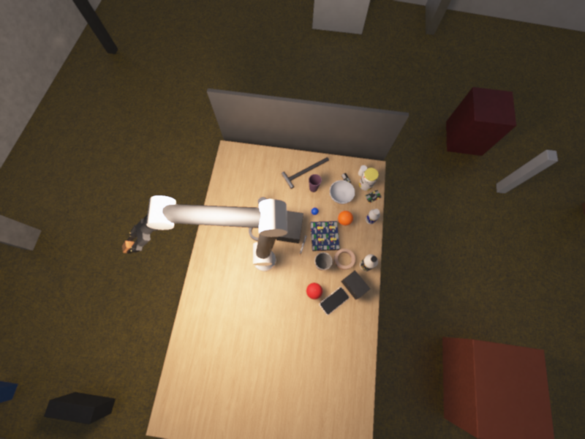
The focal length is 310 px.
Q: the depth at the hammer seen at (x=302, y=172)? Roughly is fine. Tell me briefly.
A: That's 1.8 meters.
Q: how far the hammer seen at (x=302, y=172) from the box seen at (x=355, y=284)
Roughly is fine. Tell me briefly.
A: Just about 0.7 meters.
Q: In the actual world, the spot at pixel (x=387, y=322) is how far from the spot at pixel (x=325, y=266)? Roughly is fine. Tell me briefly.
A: Roughly 0.9 meters.
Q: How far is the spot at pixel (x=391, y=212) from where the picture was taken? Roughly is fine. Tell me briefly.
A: Close to 2.5 meters.
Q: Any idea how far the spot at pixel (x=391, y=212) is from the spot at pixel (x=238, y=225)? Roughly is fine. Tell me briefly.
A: About 1.8 meters, straight-line.
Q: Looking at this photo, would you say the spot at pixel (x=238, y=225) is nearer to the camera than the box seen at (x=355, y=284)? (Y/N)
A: Y
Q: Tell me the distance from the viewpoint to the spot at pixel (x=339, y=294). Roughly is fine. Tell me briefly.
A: Looks like 1.6 meters.
